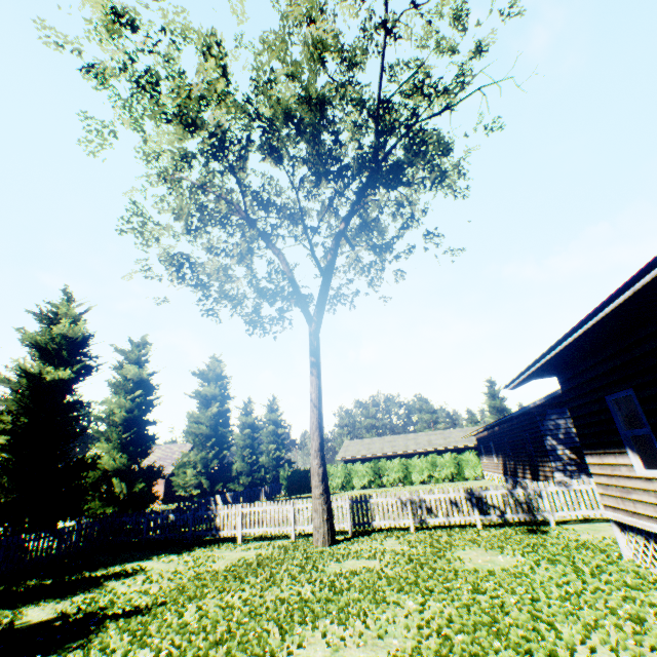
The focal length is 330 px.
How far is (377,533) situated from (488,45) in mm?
20745

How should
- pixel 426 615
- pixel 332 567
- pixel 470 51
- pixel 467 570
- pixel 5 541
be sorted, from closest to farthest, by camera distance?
pixel 426 615 < pixel 467 570 < pixel 332 567 < pixel 5 541 < pixel 470 51

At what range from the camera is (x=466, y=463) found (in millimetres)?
35062

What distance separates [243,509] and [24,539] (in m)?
7.87

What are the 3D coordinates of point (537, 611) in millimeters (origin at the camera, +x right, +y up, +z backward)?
(3562, -4823, -5602)

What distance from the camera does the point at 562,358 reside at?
7586 millimetres

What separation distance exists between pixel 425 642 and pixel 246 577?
18.6ft

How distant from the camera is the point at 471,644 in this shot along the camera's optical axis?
4.79 meters

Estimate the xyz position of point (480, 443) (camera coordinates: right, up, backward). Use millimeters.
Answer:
(14821, -11228, -31938)

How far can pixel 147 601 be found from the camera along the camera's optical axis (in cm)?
782

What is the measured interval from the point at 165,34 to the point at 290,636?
1870cm

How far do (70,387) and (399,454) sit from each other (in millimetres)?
34744

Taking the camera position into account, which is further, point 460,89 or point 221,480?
point 221,480

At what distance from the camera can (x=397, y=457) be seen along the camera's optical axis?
40219 millimetres

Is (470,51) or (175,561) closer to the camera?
(175,561)

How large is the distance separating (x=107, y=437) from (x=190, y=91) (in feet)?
64.4

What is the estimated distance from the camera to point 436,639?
493 cm

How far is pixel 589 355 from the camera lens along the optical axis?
7.55 m

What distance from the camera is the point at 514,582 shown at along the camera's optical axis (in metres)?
6.89

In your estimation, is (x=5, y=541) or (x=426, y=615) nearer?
(x=426, y=615)

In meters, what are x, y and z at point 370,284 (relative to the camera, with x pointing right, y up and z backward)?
(2.76, 2.90, -21.84)

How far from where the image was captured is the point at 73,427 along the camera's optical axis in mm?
16266

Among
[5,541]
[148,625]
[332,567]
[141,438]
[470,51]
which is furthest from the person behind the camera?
[141,438]
